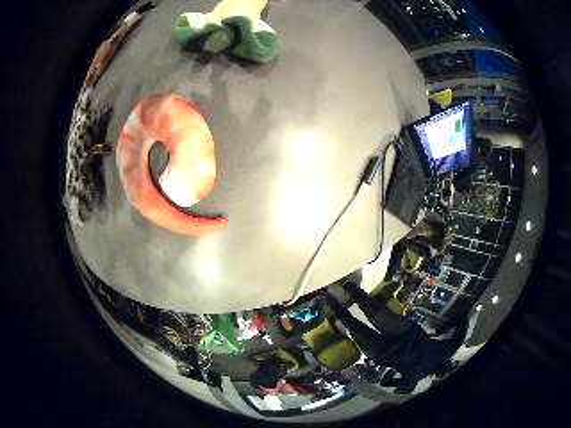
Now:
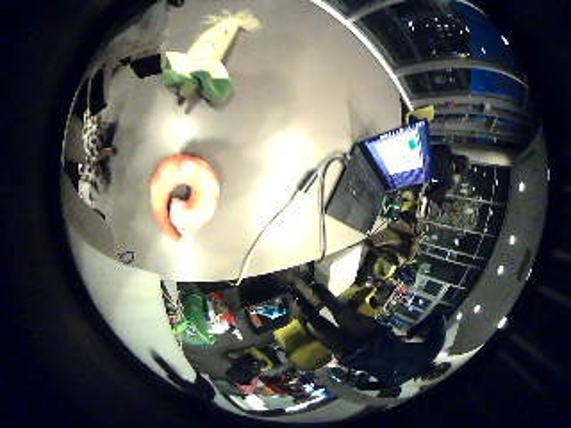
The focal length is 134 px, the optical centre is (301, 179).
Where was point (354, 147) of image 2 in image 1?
[402, 130]
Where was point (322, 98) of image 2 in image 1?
[369, 75]
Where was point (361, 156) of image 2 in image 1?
[410, 140]
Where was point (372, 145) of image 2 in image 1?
[420, 128]
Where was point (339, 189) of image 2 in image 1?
[395, 178]
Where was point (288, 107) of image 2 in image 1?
[341, 81]
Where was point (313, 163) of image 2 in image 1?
[372, 148]
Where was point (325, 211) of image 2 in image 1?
[384, 204]
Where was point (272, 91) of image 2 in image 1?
[322, 61]
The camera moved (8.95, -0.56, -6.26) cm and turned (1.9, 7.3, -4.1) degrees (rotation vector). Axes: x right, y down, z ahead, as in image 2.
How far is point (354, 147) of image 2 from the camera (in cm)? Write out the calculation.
Match in image 1: (402, 130)
Lens distortion: too large to triangulate
Depth by eye ≈ 42.3 cm
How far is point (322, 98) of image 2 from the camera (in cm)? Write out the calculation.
Match in image 1: (369, 75)
Lens distortion: too large to triangulate
Depth by eye ≈ 33.4 cm
